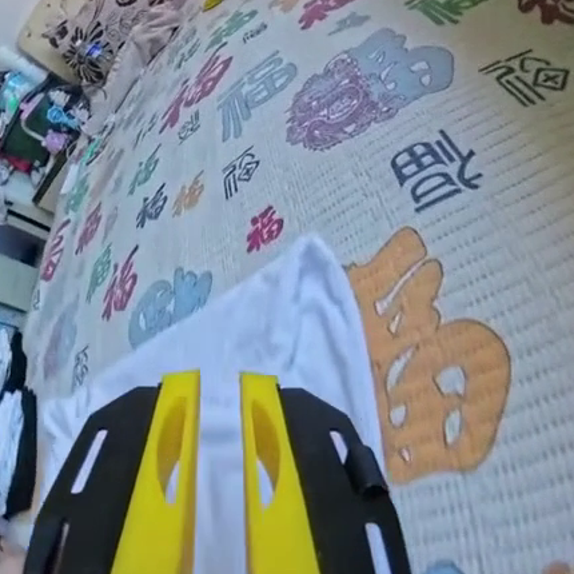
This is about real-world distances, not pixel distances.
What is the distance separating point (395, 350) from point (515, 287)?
103mm

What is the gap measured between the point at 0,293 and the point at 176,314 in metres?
3.238

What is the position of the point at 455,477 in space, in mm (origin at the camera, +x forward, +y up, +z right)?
(215, -117, 117)

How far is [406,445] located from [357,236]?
19.6 cm

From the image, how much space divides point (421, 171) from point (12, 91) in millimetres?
2706

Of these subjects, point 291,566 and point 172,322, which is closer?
point 291,566

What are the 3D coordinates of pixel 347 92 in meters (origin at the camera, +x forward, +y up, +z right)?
(0.473, 0.255, 0.085)

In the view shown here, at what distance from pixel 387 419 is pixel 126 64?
77.76 inches

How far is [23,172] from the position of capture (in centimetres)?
234.2

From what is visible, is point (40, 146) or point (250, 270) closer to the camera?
point (250, 270)

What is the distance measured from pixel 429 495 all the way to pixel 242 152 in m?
0.511

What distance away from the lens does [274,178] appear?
0.484 meters

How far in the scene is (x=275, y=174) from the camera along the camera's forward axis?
486mm

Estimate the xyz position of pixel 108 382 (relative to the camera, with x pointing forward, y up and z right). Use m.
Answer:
(0.516, -0.138, -0.273)

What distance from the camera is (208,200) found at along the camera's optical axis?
1.858 ft

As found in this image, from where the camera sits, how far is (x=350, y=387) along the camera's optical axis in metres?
0.291

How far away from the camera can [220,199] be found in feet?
1.789

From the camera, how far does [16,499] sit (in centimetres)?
61.8

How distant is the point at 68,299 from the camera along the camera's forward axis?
2.878 ft

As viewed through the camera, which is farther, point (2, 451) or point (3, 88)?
point (3, 88)

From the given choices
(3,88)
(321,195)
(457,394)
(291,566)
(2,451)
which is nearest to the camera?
(291,566)

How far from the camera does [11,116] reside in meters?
1.978

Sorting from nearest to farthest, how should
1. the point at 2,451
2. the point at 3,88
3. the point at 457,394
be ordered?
1. the point at 457,394
2. the point at 2,451
3. the point at 3,88
